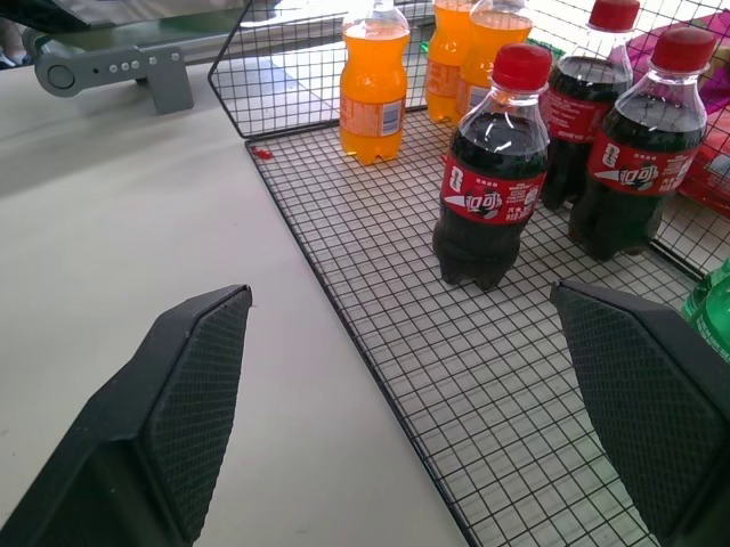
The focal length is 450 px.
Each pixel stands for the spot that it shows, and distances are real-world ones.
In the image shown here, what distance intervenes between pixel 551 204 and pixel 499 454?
23.6 centimetres

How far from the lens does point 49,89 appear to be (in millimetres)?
435

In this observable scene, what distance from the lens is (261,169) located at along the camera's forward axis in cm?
43.6

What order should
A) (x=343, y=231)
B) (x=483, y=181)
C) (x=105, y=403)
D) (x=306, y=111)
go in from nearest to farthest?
(x=105, y=403), (x=483, y=181), (x=343, y=231), (x=306, y=111)

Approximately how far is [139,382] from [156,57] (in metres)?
0.51

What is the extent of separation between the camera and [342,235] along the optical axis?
0.37 m

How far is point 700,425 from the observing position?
6.0 cm

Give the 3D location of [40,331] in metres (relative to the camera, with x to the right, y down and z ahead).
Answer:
(-0.209, 0.039, 0.290)

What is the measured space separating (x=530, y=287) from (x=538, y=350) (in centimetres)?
5.7

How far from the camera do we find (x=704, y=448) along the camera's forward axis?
2.35 inches

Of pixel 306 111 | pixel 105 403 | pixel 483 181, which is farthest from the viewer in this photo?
pixel 306 111

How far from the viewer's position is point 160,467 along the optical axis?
0.196 ft

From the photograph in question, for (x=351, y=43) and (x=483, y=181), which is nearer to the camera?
(x=483, y=181)

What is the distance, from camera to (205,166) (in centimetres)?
43.6

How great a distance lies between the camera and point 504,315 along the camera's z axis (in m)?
0.31

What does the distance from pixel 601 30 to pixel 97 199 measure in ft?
1.41

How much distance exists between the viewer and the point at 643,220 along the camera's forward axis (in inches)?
12.63

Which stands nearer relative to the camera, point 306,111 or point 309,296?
point 309,296

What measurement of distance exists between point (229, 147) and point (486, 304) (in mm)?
308

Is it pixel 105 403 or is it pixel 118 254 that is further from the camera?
pixel 118 254

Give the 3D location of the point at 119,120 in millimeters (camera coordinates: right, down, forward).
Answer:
(-270, -170, 499)

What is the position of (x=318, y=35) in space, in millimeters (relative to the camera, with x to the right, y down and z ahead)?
(-55, -308, 583)

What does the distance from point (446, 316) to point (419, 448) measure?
9.7 cm
